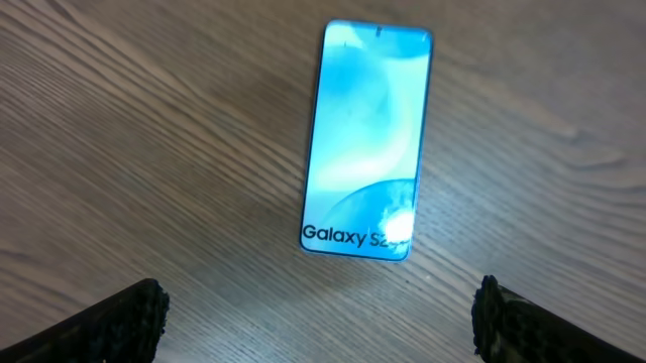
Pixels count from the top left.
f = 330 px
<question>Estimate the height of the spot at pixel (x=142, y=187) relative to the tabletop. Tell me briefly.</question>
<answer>Its height is 0 mm.</answer>
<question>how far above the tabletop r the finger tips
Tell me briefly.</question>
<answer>The tips are 136 mm up.</answer>
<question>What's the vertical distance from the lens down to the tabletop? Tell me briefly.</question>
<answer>The camera is at 231 mm.</answer>
